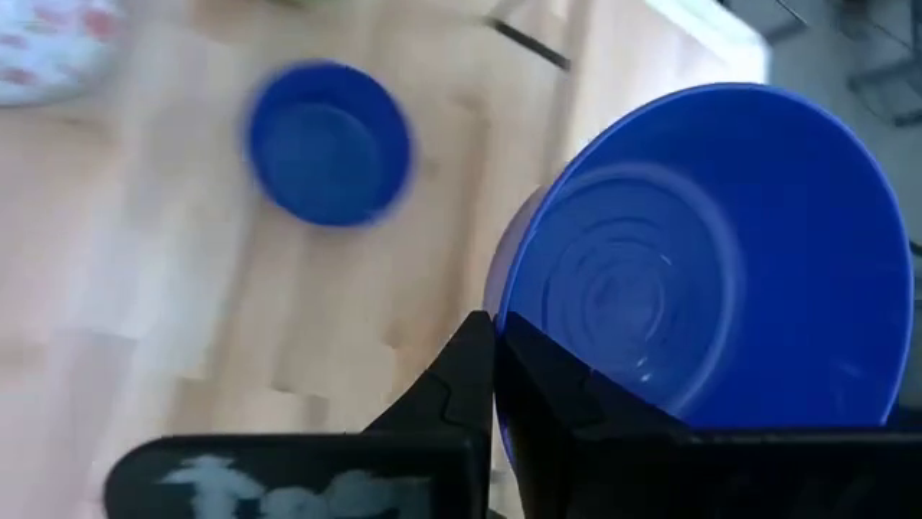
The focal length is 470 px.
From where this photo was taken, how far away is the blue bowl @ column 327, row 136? approximately 36.7cm
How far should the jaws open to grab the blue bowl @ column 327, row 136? approximately 11.8cm
